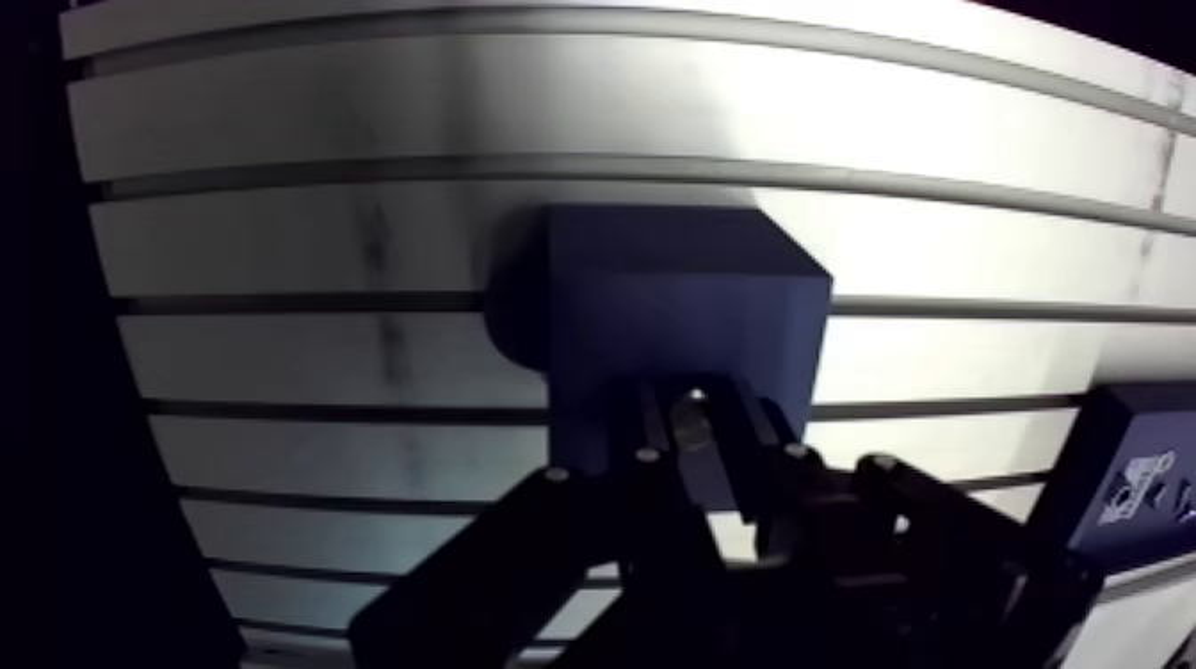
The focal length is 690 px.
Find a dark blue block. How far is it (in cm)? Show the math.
Location: (687, 289)
Edges: (550, 339), (820, 336)
Apparent size = sqrt((820 - 550)^2 + (339 - 336)^2) = 270 px
True size: about 7.3 cm
Depth = focal length * true size / apparent size = 690 * 7.3 / 270 = 18.7 cm
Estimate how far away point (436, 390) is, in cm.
26.4
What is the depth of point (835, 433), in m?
0.28
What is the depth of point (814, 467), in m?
0.13
